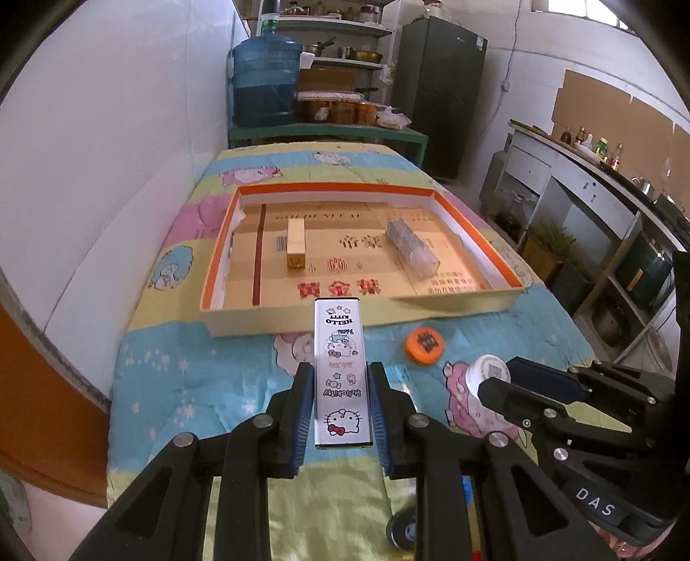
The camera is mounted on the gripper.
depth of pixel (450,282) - 0.27 metres
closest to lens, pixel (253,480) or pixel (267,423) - pixel (253,480)
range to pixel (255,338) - 0.20 metres
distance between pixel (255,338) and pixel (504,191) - 1.64 metres
